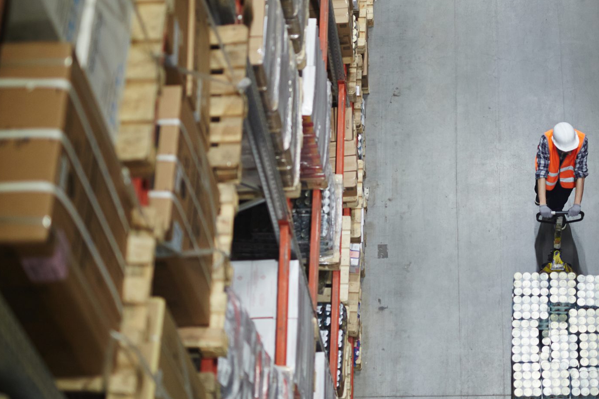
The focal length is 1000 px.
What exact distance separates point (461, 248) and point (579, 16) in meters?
3.29

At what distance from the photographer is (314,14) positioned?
31.1 ft

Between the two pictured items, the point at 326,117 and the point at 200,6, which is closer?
the point at 200,6

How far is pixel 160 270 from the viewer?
4119mm

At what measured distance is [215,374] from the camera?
4535 millimetres

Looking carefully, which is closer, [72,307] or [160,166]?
[72,307]

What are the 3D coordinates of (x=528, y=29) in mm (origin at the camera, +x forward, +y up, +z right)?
(11339, 1978, 2659)

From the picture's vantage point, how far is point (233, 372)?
4.74m

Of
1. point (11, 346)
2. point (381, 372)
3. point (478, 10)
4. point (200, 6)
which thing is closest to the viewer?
point (11, 346)

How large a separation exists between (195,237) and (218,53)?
1067 millimetres

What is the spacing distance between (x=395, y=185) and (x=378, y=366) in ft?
6.63

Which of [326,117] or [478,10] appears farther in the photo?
[478,10]

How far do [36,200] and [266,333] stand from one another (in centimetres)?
388

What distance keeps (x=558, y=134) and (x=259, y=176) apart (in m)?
4.01

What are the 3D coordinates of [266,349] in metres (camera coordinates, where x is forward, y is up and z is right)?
(6.36, -0.94, -0.20)

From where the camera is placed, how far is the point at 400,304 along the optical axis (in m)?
10.0

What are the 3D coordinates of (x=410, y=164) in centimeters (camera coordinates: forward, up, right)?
(1076, 38, 120)

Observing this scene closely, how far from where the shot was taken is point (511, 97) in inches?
431

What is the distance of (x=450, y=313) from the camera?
32.4 feet

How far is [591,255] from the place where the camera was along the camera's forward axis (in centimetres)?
986

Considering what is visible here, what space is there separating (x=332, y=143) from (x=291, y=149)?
2.90 meters

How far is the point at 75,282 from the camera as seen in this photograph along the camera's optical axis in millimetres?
2920

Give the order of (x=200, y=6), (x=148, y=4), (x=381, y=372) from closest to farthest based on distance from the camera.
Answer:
(x=148, y=4) → (x=200, y=6) → (x=381, y=372)
